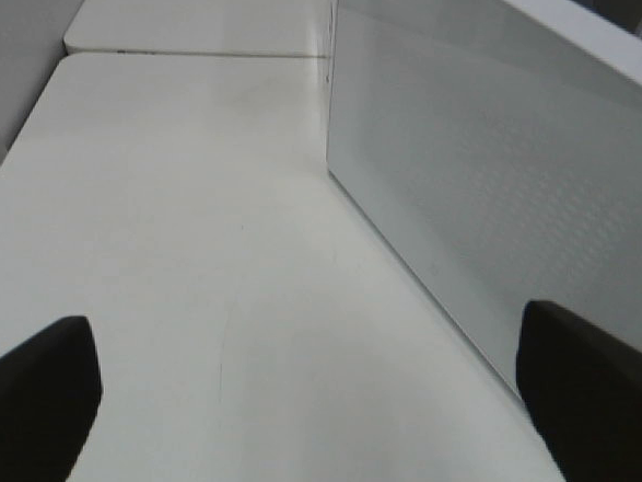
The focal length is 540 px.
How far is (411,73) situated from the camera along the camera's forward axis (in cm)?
39.1

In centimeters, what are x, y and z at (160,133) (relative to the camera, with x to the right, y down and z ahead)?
(-18.4, -12.3, 61.3)

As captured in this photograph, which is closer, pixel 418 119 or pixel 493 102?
pixel 493 102

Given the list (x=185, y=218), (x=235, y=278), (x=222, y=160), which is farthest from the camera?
(x=222, y=160)

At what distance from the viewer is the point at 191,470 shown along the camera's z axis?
365mm

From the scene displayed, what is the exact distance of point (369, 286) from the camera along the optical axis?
47.5cm

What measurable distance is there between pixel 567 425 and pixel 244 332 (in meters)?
0.352

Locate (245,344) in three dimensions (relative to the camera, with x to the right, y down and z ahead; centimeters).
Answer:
(-6.0, 8.2, 43.1)

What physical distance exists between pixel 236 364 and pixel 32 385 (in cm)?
33.2

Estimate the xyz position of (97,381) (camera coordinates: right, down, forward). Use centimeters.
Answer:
(-5.0, 3.2, 12.2)

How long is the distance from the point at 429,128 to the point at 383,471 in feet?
0.789

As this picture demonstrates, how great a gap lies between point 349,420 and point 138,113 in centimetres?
43.9

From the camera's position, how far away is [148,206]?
20.94 inches

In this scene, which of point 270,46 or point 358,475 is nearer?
point 358,475

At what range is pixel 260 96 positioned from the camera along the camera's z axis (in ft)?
2.192

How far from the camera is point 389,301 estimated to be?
464 mm

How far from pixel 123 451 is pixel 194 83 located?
46.4 cm

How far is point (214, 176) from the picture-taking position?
0.565 m

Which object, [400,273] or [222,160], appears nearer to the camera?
[400,273]

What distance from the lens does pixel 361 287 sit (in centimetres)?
47.4

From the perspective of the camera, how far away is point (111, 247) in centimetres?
49.5

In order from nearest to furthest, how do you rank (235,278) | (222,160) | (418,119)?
1. (418,119)
2. (235,278)
3. (222,160)

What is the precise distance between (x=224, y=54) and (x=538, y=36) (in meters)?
0.530
